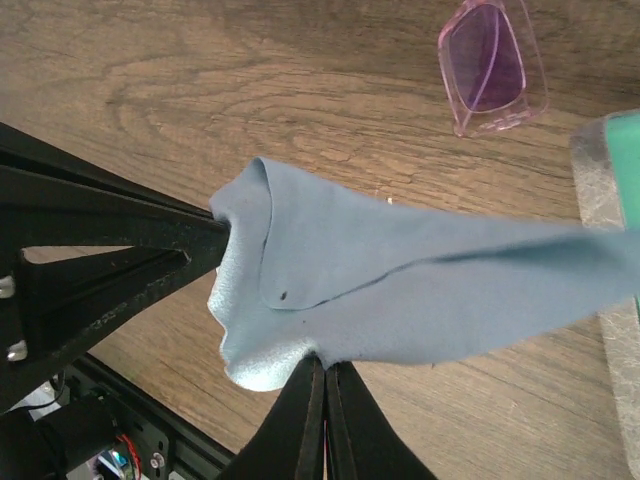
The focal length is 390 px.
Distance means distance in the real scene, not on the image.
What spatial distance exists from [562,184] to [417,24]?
12.4 cm

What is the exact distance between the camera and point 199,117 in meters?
0.321

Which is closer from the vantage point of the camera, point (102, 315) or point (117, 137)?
point (102, 315)

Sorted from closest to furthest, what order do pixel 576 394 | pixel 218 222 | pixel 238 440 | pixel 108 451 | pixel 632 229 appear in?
pixel 218 222
pixel 632 229
pixel 576 394
pixel 238 440
pixel 108 451

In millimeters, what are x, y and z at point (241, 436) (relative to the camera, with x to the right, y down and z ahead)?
(-70, 179, 353)

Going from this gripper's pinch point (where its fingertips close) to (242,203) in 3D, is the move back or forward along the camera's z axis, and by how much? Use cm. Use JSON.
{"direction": "forward", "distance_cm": 4.4}

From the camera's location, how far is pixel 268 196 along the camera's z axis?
5.63 inches

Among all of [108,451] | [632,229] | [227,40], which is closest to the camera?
[632,229]

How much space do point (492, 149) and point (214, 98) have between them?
212 millimetres

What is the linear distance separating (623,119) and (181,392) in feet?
1.305

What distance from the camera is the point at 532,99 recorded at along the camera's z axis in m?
0.209

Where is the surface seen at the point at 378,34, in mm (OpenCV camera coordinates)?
(38, -129, 243)

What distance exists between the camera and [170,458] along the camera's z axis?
395 millimetres

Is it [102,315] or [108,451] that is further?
[108,451]

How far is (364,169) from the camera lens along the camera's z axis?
0.260 meters

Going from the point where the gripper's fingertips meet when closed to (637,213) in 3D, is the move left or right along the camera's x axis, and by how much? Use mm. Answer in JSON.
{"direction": "right", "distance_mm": 128}

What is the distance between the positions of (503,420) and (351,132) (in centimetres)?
20.7

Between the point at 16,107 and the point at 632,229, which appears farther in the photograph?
the point at 16,107

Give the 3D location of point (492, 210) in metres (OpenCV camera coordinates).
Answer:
(0.102, -0.017, 0.226)

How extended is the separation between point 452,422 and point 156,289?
220 millimetres

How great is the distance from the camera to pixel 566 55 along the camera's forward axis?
0.199m

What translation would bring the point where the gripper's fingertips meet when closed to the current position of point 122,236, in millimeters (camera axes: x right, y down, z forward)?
(-54, -35, 10)

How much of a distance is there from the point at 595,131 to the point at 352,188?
14.2 cm

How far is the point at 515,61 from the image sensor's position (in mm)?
208

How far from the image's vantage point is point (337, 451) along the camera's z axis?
0.060 meters

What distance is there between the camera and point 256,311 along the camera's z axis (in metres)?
0.128

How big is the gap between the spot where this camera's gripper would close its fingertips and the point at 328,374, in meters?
0.012
